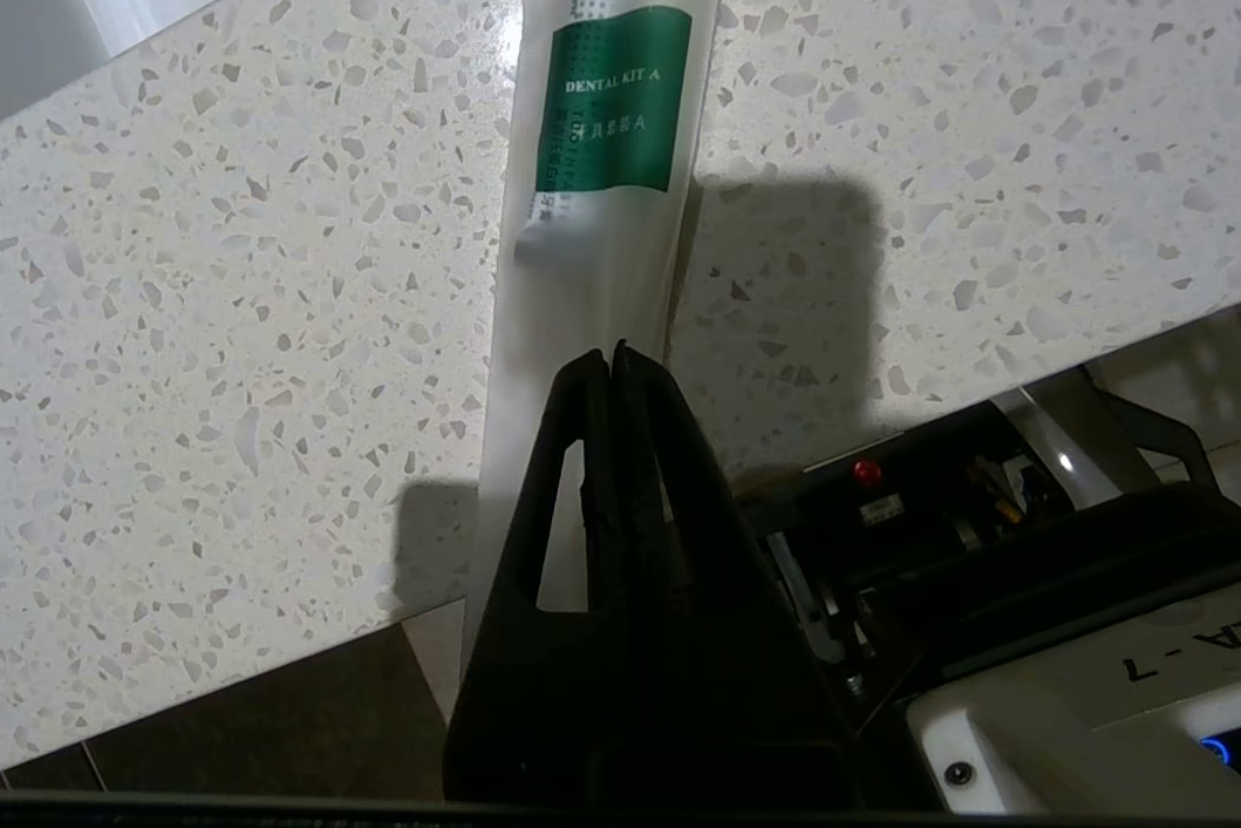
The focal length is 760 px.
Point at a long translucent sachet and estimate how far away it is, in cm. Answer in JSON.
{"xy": [607, 218], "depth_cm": 13.0}
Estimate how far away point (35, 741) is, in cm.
17.5
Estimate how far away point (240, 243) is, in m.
0.153
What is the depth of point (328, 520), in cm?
15.8
